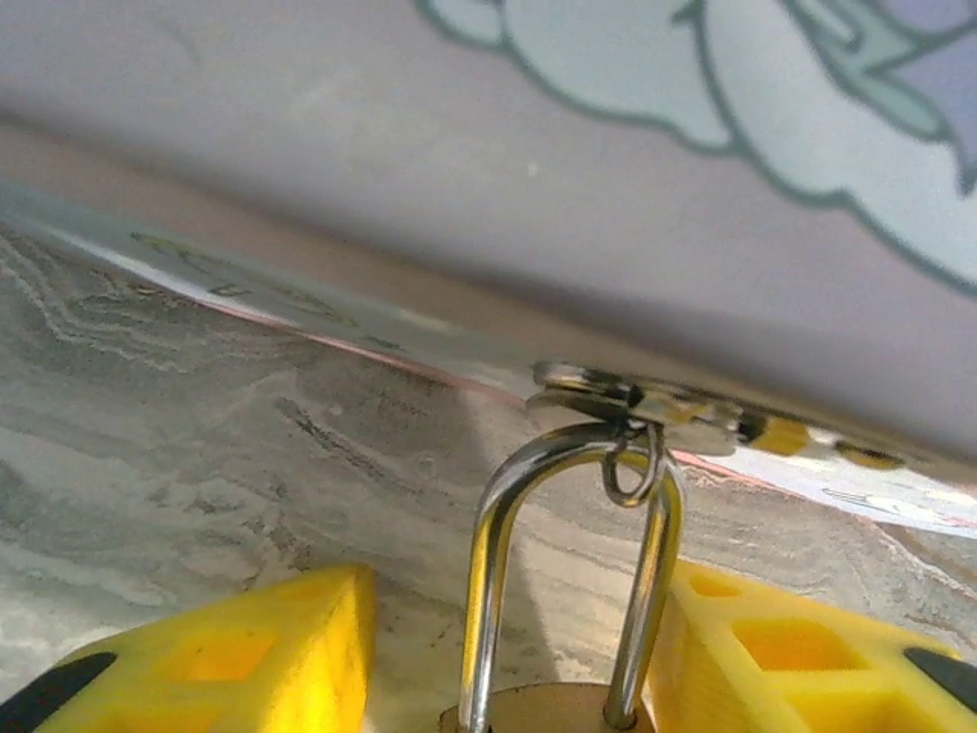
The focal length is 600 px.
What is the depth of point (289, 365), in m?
0.095
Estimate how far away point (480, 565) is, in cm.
7.3
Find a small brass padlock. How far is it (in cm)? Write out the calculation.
Pixel: (561, 706)
Opposite edges: (471, 568), (666, 594)
Span in the image = √((666 - 471)² + (594 - 568)²) = 197 px
Actual span ≈ 2.5 cm
Distance from the camera = focal length · actual span / span in the image = 600 · 2.5 / 197 = 7.6 cm
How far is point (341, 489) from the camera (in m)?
0.095
